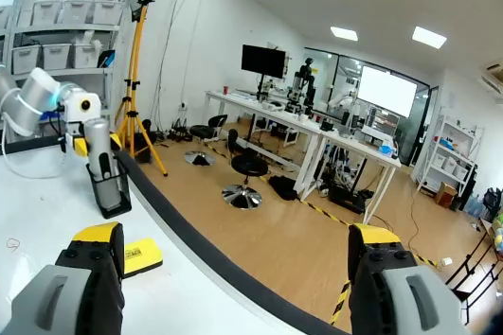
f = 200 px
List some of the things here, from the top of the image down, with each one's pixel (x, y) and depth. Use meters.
- white plastic bin: [106, 12]; 1.266 m
- white plastic bin: [85, 56]; 1.332 m
- black monitor: [267, 61]; 2.354 m
- white projection screen: [387, 91]; 1.493 m
- white desk: [312, 129]; 1.705 m
- black stool: [209, 132]; 2.072 m

